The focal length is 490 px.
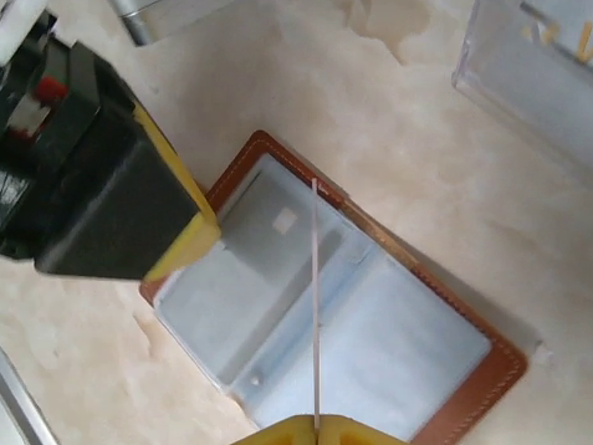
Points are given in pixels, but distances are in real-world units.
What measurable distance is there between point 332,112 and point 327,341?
4.12 inches

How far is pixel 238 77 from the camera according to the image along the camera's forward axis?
0.25 metres

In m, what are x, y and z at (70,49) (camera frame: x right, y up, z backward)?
(-0.076, 0.058, -0.171)

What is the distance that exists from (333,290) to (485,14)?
0.12 meters

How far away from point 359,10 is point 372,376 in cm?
16.6

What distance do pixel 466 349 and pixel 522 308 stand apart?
0.097 ft

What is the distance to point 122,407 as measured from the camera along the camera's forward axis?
253mm

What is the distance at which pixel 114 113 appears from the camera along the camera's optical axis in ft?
0.53

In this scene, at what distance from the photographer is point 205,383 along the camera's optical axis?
0.24 meters

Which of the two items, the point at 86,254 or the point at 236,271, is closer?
the point at 86,254

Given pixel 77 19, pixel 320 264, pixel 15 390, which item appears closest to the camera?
pixel 320 264

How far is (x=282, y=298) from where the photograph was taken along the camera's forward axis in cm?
21.5

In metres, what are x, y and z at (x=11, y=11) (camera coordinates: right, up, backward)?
(-0.077, 0.057, -0.139)

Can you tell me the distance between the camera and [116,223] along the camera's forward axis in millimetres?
168

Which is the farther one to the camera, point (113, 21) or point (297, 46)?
point (113, 21)

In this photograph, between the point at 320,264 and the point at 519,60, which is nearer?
the point at 519,60

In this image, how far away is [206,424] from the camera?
232mm

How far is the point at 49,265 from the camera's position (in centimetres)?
16.7

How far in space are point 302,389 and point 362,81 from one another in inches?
5.59

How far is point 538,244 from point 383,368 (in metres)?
0.08

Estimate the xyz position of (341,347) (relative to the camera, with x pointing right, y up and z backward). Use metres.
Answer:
(0.019, -0.053, -0.204)

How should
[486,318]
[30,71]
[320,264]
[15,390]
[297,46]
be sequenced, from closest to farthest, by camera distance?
[30,71] < [486,318] < [320,264] < [297,46] < [15,390]

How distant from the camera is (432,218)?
0.21 m
